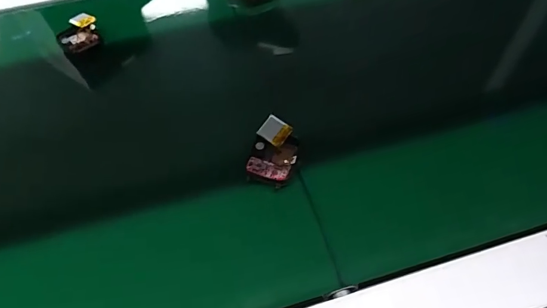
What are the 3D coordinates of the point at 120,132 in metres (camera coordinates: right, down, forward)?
(-0.237, -0.034, 0.594)

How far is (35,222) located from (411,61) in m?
0.95

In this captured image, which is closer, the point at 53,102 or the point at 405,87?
the point at 53,102

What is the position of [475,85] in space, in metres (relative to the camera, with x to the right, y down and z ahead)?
(0.495, -0.169, 0.936)

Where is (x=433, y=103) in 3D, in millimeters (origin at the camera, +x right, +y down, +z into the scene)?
(449, -142, 1073)

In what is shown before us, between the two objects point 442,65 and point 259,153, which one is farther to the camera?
point 442,65

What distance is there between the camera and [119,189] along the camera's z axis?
0.59m

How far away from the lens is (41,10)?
461mm

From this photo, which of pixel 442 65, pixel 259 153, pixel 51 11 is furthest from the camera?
pixel 442 65

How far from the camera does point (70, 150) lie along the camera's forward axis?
55.6 centimetres

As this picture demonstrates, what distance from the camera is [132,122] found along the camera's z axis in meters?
0.60

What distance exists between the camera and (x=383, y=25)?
41.59 inches

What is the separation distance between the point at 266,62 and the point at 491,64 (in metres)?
0.52

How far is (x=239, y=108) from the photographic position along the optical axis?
84.3cm

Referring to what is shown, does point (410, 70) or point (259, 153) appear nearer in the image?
point (259, 153)

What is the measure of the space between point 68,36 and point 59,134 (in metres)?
0.21

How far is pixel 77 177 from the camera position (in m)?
0.56

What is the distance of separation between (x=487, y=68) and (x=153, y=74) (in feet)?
2.45

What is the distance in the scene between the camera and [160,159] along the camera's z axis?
638mm

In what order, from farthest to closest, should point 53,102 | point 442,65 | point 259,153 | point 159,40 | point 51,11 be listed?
point 442,65 → point 159,40 → point 53,102 → point 51,11 → point 259,153

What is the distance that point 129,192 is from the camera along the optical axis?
0.60m

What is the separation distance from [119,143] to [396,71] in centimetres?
74.7

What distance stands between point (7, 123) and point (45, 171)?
3.13 inches
